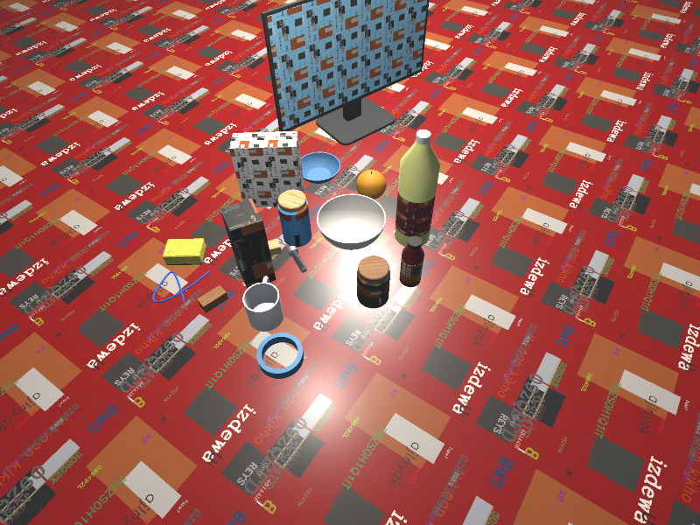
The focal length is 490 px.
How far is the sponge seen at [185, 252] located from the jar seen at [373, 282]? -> Approximately 0.48 m
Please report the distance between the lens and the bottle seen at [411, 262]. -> Approximately 1.08 m
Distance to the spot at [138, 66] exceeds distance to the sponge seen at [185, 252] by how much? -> Approximately 0.64 m
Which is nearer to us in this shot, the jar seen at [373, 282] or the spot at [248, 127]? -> The jar seen at [373, 282]
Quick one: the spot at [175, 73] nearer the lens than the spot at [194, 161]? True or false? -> False
